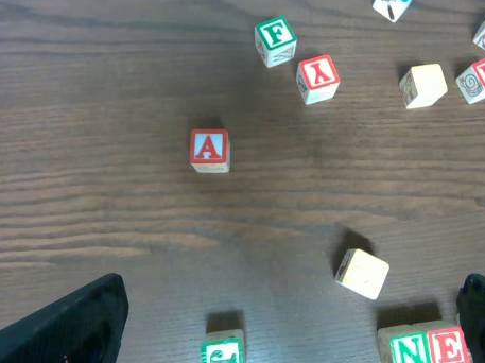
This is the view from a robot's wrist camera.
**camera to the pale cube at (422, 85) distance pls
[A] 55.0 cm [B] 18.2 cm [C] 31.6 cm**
C

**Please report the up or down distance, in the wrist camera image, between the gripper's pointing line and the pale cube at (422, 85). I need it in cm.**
0.5 cm up

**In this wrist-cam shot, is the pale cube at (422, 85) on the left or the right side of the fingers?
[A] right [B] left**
A

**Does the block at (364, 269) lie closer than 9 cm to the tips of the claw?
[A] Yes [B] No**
B

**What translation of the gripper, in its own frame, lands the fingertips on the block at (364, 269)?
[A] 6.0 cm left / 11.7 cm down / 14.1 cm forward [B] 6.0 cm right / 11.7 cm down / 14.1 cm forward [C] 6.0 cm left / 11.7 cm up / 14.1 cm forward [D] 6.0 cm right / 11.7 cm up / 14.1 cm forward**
B

